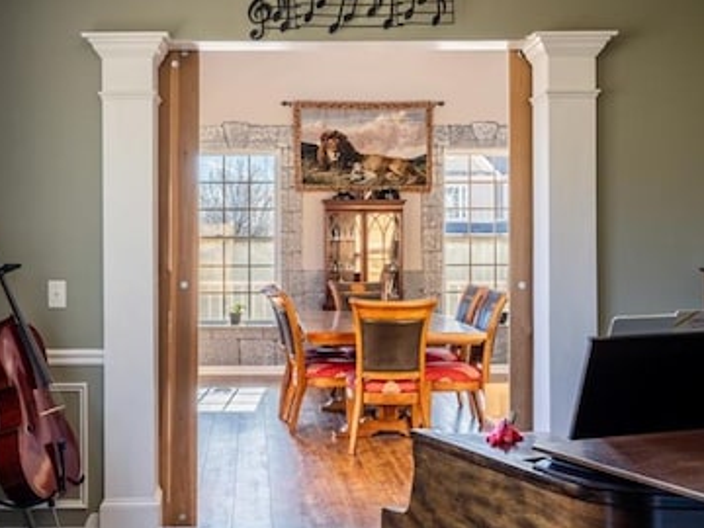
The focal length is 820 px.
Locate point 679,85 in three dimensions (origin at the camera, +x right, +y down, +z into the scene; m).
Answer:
(1.51, -0.83, 3.90)

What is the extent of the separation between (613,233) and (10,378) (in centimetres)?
272

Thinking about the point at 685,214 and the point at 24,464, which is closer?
the point at 24,464

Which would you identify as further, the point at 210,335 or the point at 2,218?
the point at 210,335

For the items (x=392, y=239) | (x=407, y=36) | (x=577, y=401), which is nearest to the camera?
(x=577, y=401)

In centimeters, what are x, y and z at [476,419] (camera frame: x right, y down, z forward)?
(88, 111, 599)

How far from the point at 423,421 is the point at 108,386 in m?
2.38

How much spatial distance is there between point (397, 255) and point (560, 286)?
4.16m

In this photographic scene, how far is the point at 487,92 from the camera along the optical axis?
8.13 meters

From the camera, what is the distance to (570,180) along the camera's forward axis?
3.83 meters

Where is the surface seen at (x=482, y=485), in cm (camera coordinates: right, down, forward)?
(27, 47, 179)

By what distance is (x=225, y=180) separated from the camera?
809cm

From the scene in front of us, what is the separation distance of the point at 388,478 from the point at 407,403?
66cm

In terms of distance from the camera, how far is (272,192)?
8095 millimetres

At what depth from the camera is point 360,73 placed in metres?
7.97

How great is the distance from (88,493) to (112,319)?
32.3 inches

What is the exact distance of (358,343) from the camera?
525cm

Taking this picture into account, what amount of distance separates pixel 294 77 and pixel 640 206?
469cm

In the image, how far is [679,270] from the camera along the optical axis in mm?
3938

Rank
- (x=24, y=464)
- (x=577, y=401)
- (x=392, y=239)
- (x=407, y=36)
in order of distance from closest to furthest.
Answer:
(x=577, y=401) < (x=24, y=464) < (x=407, y=36) < (x=392, y=239)

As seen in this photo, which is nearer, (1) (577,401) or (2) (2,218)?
(1) (577,401)

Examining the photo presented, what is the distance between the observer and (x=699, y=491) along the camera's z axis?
139cm

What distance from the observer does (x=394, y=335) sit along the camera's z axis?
521 cm
